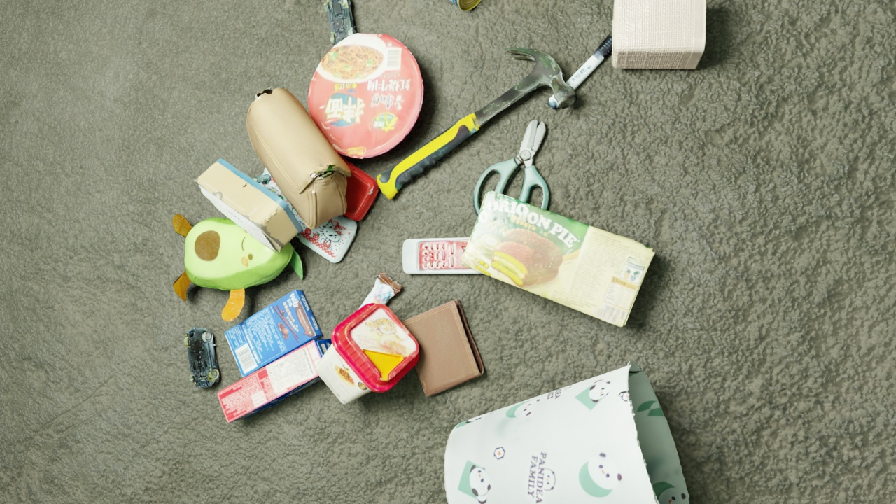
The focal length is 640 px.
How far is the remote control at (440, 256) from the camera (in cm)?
97.6
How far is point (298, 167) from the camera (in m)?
0.908
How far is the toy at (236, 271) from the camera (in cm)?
106.2
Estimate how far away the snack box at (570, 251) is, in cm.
88.8
